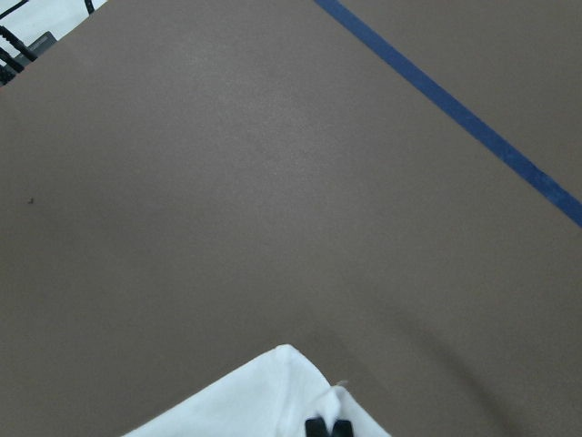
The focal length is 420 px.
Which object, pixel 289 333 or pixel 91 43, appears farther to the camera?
pixel 91 43

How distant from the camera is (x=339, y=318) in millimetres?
215

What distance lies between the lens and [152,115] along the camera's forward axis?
10.22 inches

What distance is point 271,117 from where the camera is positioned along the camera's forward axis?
9.81 inches

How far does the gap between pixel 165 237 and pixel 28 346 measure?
96 mm

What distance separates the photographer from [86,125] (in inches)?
10.37

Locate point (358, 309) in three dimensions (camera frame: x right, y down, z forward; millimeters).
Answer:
(34, 48, 216)

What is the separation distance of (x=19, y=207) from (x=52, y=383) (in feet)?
0.349

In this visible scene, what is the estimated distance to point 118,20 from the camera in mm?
281

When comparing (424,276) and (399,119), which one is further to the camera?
(399,119)

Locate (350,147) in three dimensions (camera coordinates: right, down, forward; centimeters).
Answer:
(3.3, -3.9, 23.9)

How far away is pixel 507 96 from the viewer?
235 mm

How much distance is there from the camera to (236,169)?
0.244 meters

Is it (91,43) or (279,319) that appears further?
(91,43)

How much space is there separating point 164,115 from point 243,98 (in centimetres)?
5.0

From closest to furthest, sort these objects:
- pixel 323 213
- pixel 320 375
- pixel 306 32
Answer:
pixel 320 375
pixel 323 213
pixel 306 32

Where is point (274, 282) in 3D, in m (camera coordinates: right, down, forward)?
(-0.010, 0.035, 0.224)

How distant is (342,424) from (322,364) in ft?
0.171

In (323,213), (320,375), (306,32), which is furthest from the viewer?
(306,32)

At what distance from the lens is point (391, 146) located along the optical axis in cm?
23.6

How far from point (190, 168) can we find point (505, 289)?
7.17 inches

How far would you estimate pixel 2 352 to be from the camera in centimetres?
23.3

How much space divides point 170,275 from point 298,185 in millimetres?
87
